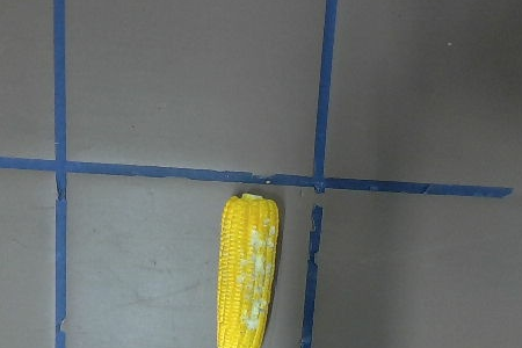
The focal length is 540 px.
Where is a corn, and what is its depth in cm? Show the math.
Pixel: (249, 232)
Endpoints: (217, 290), (271, 293)
Span in pixels = sqrt((271 - 217)**2 + (293 - 290)**2) = 54 px
Physical span ~ 4.8 cm
Depth = focal length * physical span / span in pixels = 540 * 4.8 / 54 = 48.0 cm
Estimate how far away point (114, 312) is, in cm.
52.3
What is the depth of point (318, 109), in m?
0.49
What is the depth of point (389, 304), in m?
0.53
